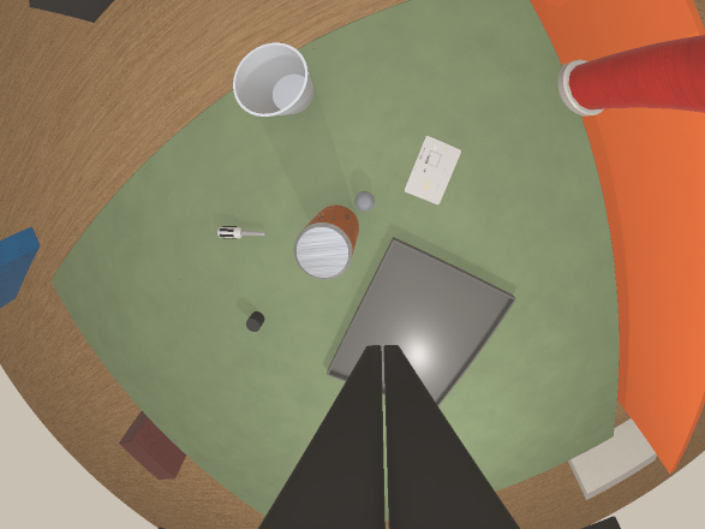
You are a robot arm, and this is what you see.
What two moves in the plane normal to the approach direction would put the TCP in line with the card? For the TCP to aim directly at the card, the required in-plane correction is 7.4 cm to the right and 5.0 cm up.
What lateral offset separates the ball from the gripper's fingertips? Centering the tool tip on the ball calls for a sideways translation of 2.0 cm to the left.
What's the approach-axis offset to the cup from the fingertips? The remaining forward travel before the fingers are even with the cup is 32.8 cm.
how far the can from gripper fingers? The can lies roughly 22.7 cm from the fingertips.
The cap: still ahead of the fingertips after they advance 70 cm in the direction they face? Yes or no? no
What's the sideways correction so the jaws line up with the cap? The TCP must translate sideways to align with the cap, by 20.3 cm to the left.
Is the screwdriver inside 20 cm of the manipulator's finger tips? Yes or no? no
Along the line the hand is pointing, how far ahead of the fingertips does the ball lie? Ignoring sideways offset, the ball is ahead of the fingertips along the tool axis by 31.4 cm.
